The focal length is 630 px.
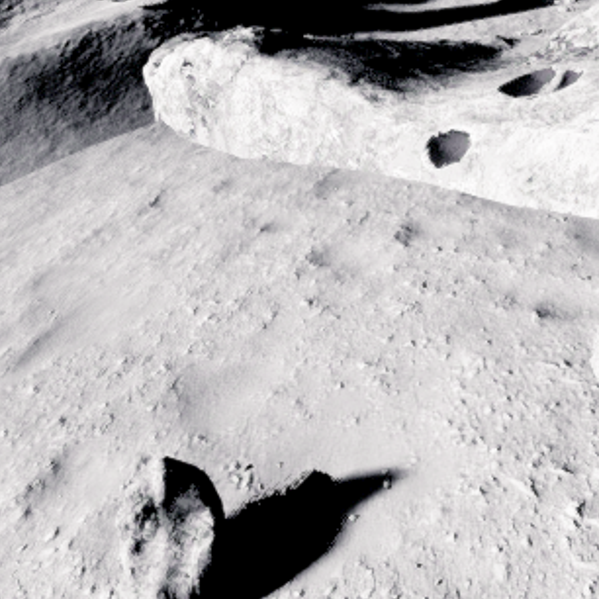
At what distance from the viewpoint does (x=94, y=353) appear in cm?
708

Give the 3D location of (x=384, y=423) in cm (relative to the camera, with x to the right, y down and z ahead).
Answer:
(65, 88, 470)

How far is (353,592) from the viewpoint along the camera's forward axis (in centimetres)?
370

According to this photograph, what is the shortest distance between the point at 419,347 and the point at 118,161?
375 inches

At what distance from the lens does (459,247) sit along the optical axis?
6.53 metres

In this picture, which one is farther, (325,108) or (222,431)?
(325,108)

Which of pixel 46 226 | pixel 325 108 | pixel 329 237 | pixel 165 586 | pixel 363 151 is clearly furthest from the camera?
pixel 46 226

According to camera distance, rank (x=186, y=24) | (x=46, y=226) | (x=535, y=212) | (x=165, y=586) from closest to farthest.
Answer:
(x=165, y=586), (x=535, y=212), (x=46, y=226), (x=186, y=24)

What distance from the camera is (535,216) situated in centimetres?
663

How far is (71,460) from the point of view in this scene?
18.7 ft

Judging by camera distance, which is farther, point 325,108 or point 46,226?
point 46,226

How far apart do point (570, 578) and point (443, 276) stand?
3.30 m

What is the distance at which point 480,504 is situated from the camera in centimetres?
381

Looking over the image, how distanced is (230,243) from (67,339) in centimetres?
214

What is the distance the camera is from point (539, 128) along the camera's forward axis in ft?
22.9

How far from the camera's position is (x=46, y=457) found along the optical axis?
19.3ft

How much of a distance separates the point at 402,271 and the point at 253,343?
1651mm

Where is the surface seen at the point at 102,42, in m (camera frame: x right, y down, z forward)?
(-5.18, -6.98, 17.11)

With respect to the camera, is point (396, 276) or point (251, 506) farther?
point (396, 276)

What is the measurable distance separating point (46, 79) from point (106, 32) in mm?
2578

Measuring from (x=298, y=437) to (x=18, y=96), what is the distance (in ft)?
45.0

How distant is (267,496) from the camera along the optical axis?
456cm

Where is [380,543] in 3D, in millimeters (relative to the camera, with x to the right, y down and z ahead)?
(508, 1392, 3884)
